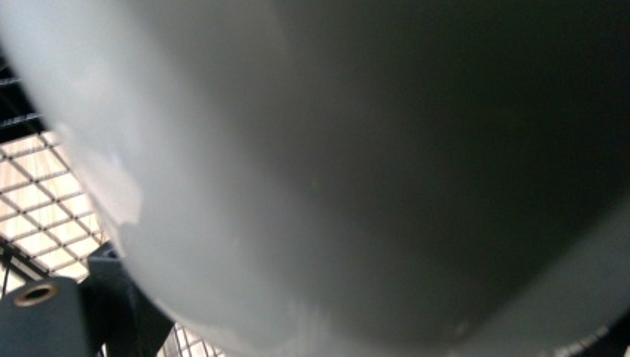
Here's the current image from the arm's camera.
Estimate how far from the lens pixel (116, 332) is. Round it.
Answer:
7 cm
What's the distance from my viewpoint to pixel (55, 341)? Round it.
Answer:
5 cm
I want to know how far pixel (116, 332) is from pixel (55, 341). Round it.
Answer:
2 cm
